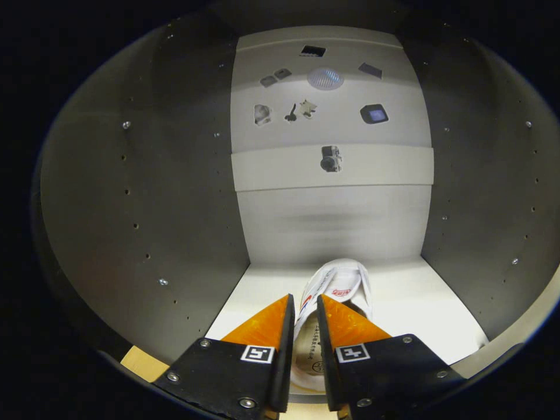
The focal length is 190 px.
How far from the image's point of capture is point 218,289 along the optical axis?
231 millimetres

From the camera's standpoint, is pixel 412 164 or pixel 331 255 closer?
pixel 412 164

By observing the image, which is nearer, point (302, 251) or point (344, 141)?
point (344, 141)

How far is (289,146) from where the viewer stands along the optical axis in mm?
282

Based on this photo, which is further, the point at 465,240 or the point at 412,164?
the point at 412,164

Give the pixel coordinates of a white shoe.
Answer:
(336, 286)

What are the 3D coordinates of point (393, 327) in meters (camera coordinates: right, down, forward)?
(0.125, 0.156, 0.150)

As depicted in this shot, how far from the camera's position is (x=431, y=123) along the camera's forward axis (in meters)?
0.208

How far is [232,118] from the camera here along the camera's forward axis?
11.26 inches

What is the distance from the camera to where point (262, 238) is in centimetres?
33.1

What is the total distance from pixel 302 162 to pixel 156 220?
221 millimetres

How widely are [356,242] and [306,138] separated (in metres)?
0.212

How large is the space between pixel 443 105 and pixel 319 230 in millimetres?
315

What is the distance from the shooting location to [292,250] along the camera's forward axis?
327mm

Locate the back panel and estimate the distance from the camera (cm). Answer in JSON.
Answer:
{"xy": [331, 221], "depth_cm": 29.9}

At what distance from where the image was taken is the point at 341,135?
10.31 inches

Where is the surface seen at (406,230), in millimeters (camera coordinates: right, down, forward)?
(216, 40, 277)

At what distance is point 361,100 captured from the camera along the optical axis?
239mm

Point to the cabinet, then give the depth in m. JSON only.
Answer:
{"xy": [173, 192], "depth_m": 0.173}

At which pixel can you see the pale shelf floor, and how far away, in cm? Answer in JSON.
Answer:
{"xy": [424, 303], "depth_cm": 16.9}

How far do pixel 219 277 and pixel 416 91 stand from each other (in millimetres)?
468
